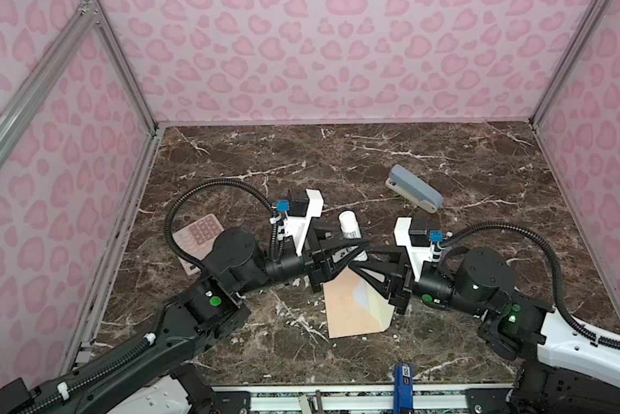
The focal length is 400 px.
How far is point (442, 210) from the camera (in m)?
1.03
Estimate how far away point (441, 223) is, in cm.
101.1
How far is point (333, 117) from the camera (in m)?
1.26
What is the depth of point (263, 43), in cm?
106.4
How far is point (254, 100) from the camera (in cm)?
120.8
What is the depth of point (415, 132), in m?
1.21
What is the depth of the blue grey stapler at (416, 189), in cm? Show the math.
Actual size ≈ 15.0 cm
Edges: (389, 173), (442, 205)
Apparent size = √((442 - 389)² + (205 - 173)²) = 62 px
Distance from the camera = focal length × actual size / apparent size = 400 × 15.0 / 62 = 96.8 cm
